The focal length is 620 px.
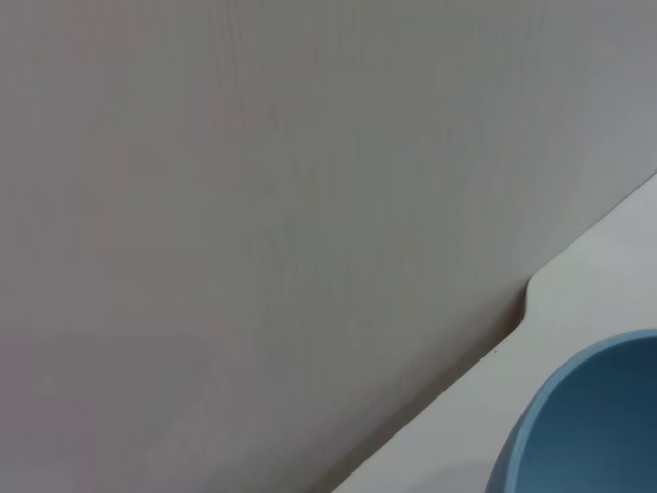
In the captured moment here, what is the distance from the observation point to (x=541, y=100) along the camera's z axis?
0.384 meters

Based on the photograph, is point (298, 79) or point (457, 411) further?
point (457, 411)

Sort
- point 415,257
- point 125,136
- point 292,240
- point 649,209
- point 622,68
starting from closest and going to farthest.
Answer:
point 125,136 → point 292,240 → point 415,257 → point 622,68 → point 649,209

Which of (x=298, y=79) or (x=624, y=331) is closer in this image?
(x=298, y=79)

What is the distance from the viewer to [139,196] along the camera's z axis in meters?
0.224

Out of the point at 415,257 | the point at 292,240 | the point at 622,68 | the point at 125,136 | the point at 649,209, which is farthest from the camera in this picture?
the point at 649,209

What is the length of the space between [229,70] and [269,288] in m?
0.104

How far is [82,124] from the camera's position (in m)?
0.201

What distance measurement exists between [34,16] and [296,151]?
0.374 feet

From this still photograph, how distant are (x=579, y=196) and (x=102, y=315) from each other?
0.377m

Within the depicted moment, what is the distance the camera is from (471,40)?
12.35 inches

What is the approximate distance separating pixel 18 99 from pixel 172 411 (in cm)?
15.2

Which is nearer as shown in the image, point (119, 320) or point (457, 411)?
point (119, 320)

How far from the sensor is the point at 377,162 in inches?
11.96

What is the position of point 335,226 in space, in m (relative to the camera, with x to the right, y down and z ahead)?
(0.007, -0.011, 0.302)

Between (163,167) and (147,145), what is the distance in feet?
0.036

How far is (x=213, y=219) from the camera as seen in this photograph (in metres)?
0.251

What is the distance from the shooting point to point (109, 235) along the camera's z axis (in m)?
0.223

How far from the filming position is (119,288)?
0.235m

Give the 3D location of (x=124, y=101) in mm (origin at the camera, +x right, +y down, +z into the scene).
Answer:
(-65, -49, 207)

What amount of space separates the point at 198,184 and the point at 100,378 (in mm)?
86

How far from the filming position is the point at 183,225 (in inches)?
9.53

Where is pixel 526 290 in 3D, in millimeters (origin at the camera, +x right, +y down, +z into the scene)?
(157, 31, 482)
